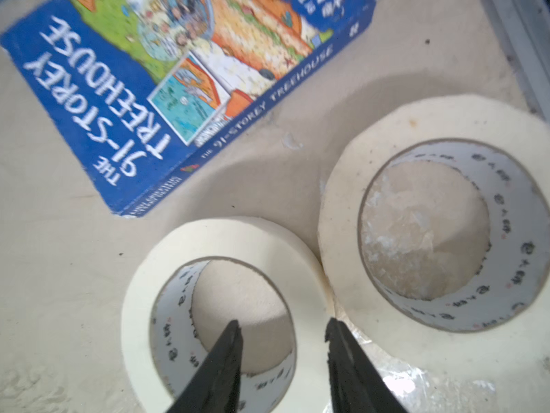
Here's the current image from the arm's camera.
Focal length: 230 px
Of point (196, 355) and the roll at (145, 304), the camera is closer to the roll at (145, 304).
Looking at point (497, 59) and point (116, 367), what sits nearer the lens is point (497, 59).
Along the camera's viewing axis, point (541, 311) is four inches out.
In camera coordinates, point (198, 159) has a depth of six inches.
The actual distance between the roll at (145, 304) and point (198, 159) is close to three inches.
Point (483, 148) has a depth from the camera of four inches.
